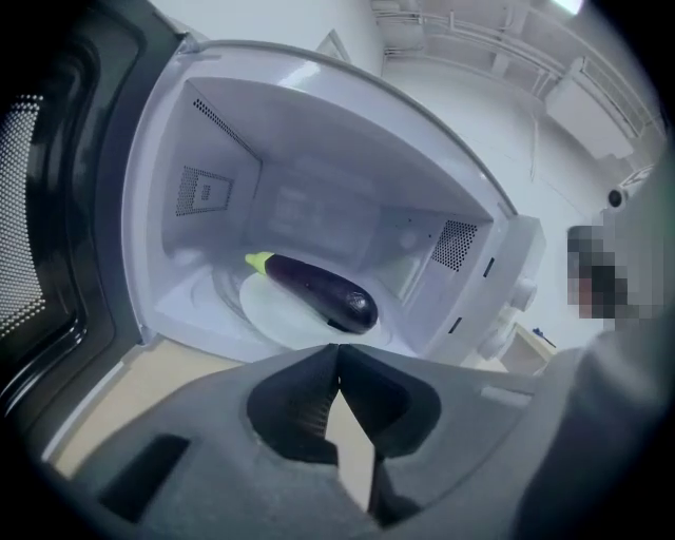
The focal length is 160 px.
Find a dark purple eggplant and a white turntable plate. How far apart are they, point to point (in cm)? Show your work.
Dark purple eggplant: pixel (322, 295), depth ~ 14.2 cm
White turntable plate: pixel (269, 314), depth ~ 13.9 cm
Gap across the image ~ 5.3 cm
Depth gap = 14.2 - 13.9 = 0.3 cm
Distance = sqrt(gap across the image**2 + depth gap**2) = sqrt(5.3**2 + 0.3**2) = 5.3 cm
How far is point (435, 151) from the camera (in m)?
0.088
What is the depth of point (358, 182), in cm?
27.0
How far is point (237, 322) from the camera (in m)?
0.126
